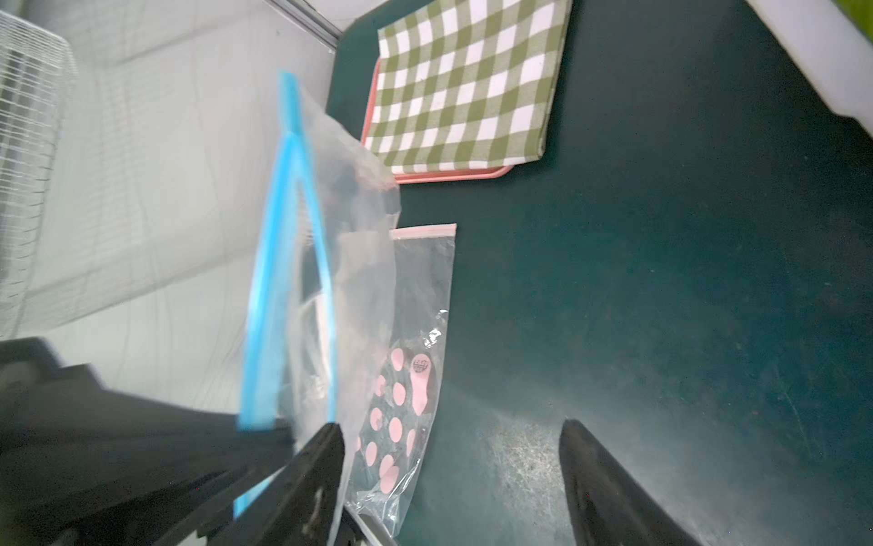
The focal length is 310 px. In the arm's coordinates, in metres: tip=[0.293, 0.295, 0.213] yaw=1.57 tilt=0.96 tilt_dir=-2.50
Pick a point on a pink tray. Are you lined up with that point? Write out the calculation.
Pink tray: at (474, 173)
Where the gripper would land, going straight down: (613, 389)
Error right in the image ≈ -0.117 m
Error up in the image ≈ 0.214 m
Image right, in the arm's axes = (cos(yaw), sin(yaw)) = (cos(1.57), sin(1.57)) = (0.001, 1.000)
Image up, in the arm's axes = (-sin(yaw), cos(yaw)) = (-1.000, 0.001)
Move = error right × image right + error up × image up = -0.117 × (0.001, 1.000) + 0.214 × (-1.000, 0.001) = (-0.214, -0.117) m
Goal = tip + move = (0.293, 0.295) + (-0.214, -0.117) = (0.079, 0.178) m
Distance to move = √((-0.214)² + (-0.117)²) = 0.244 m
Lined up (within 0.02 m)? 0.244 ≥ 0.02, so no
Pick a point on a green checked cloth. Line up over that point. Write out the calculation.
Green checked cloth: at (471, 55)
Where the gripper would land, going straight down: (613, 389)
Error right in the image ≈ -0.112 m
Error up in the image ≈ 0.363 m
Image right, in the arm's axes = (cos(yaw), sin(yaw)) = (cos(1.57), sin(1.57)) = (0.001, 1.000)
Image up, in the arm's axes = (-sin(yaw), cos(yaw)) = (-1.000, 0.001)
Move = error right × image right + error up × image up = -0.112 × (0.001, 1.000) + 0.363 × (-1.000, 0.001) = (-0.363, -0.112) m
Goal = tip + move = (0.293, 0.295) + (-0.363, -0.112) = (-0.070, 0.183) m
Distance to move = √((-0.363)² + (-0.112)²) = 0.380 m
Lined up to begin with (within 0.02 m)? 0.380 ≥ 0.02, so no
